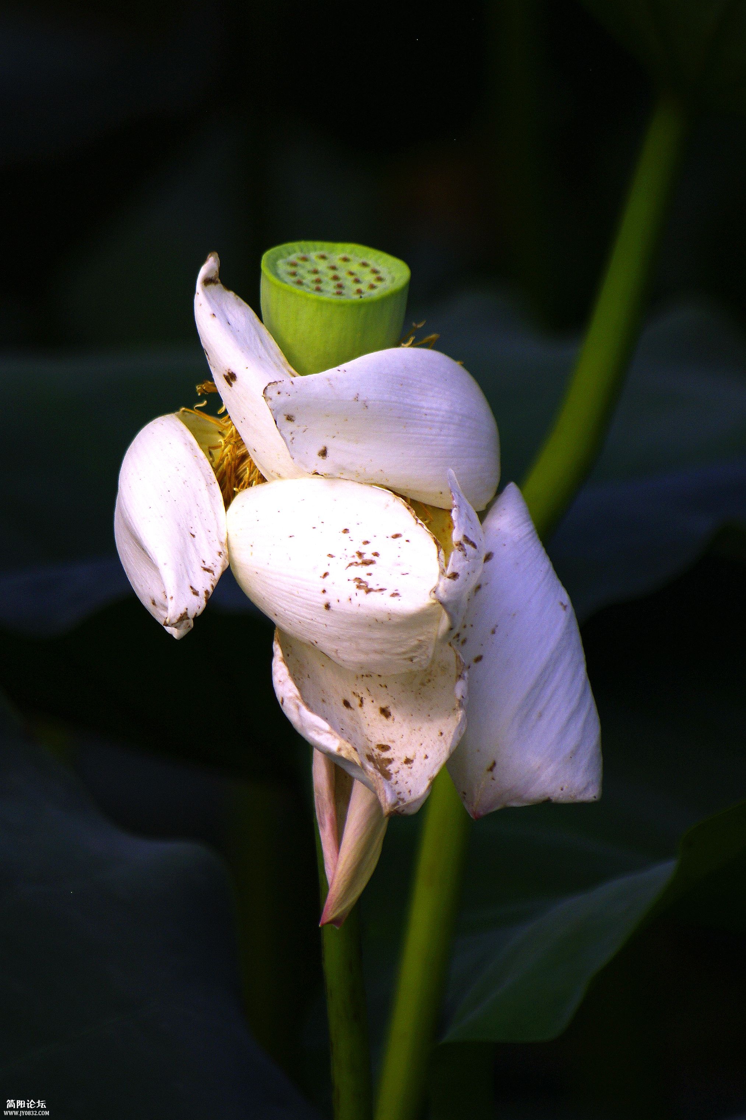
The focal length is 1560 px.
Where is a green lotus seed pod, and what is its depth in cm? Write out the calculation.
Pixel: (331, 301)
Opposite edges: (262, 301), (405, 301)
Apparent size = 405 - 262 = 143 px
Actual size: about 4.0 cm
Depth = focal length * actual size / apparent size = 1560 * 4.0 / 143 = 43.6 cm
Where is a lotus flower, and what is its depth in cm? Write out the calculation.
Pixel: (365, 577)
Opposite edges: (200, 272), (522, 801)
Apparent size = sqrt((522 - 200)^2 + (801 - 272)^2) = 619 px
Actual size: about 16.5 cm
Depth = focal length * actual size / apparent size = 1560 * 16.5 / 619 = 41.6 cm
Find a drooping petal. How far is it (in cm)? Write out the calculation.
Pixel: (524, 679)
Opposite edges: (511, 484), (531, 802)
Apparent size = sqrt((531 - 511)^2 + (802 - 484)^2) = 319 px
Actual size: about 8.5 cm
Depth = focal length * actual size / apparent size = 1560 * 8.5 / 319 = 41.6 cm
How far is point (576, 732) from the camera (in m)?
0.420
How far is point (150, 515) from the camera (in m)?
0.418
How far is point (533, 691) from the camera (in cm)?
41.7
